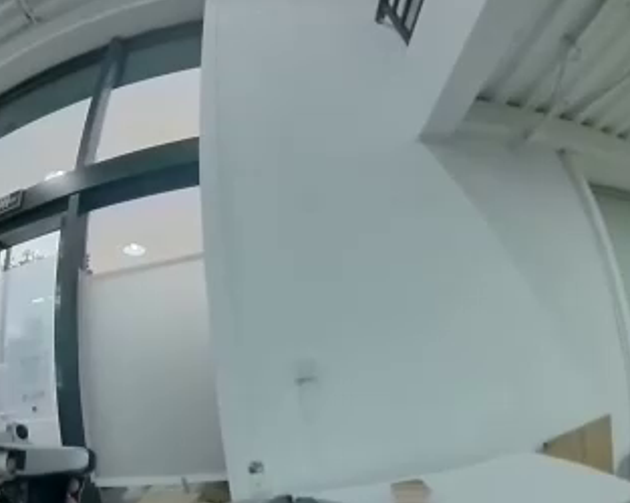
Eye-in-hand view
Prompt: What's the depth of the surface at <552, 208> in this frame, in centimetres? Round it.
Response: I'd estimate 165 cm.

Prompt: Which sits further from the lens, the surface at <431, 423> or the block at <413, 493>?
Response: The more distant is the surface at <431, 423>.

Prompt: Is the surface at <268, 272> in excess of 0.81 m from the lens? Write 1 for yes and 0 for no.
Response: 1

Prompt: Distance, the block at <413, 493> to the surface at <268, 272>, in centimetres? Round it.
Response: Estimated: 102 cm.

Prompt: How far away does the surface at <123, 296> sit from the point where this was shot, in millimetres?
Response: It's about 1574 mm away.

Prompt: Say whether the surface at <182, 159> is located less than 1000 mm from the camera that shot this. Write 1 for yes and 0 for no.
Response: 0

